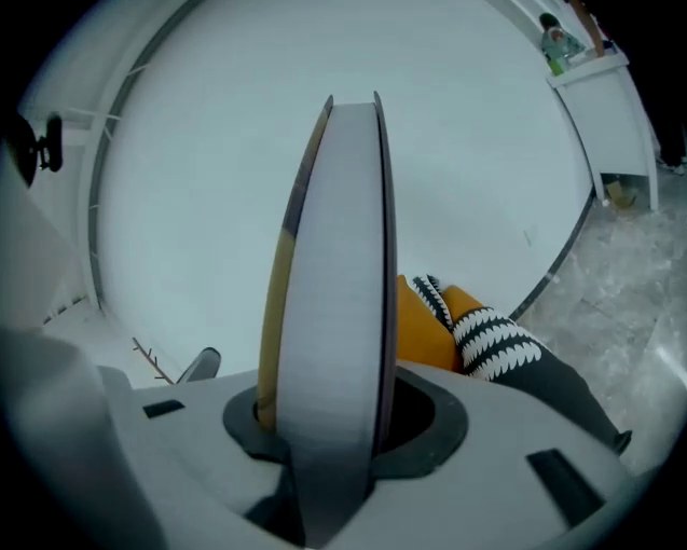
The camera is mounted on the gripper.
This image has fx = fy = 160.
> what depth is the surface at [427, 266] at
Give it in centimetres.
53.5 centimetres
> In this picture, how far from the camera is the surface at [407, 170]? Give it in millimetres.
433 millimetres
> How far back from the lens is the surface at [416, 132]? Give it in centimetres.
38.4 centimetres
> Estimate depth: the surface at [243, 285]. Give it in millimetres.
580 millimetres
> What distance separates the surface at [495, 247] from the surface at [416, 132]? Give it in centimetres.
51.6 centimetres
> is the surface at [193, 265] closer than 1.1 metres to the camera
yep
